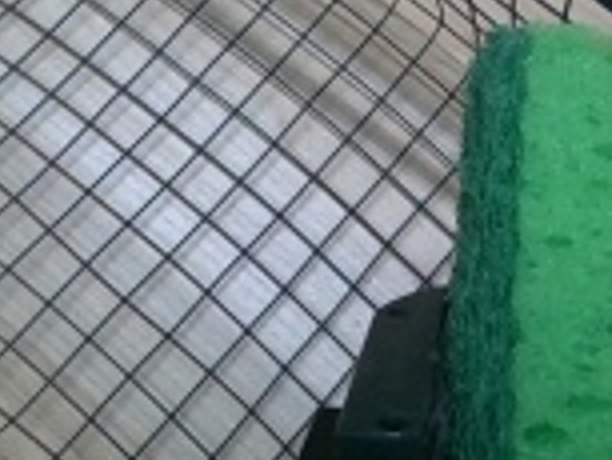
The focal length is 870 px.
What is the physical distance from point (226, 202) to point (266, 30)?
0.047 meters

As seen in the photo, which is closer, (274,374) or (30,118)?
(274,374)

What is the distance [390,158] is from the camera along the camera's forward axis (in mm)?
219

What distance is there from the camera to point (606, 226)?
74 millimetres

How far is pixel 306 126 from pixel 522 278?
0.513 ft

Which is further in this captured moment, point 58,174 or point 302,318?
point 58,174

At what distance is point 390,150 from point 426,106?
0.015 metres

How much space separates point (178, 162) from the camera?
0.228m

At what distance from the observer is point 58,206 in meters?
0.228

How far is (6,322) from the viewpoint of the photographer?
0.723 ft

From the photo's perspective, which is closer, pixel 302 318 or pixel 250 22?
pixel 302 318

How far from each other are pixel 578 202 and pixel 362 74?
0.518 ft

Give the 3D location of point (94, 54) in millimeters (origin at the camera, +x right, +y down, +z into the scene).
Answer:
(-51, -44, 240)

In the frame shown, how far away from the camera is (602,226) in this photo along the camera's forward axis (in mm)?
74

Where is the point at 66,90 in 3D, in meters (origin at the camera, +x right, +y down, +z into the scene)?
(-0.058, -0.034, 0.239)

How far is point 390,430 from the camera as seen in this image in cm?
7.6

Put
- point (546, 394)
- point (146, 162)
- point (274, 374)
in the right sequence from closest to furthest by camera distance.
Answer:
point (546, 394)
point (274, 374)
point (146, 162)

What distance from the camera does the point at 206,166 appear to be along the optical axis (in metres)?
0.226

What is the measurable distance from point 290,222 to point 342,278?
1.9cm

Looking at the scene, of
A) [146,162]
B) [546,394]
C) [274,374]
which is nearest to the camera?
[546,394]

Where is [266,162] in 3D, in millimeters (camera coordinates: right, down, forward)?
(-9, -16, 224)

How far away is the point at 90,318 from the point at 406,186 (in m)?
0.081

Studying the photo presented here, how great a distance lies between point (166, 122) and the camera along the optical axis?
230 mm
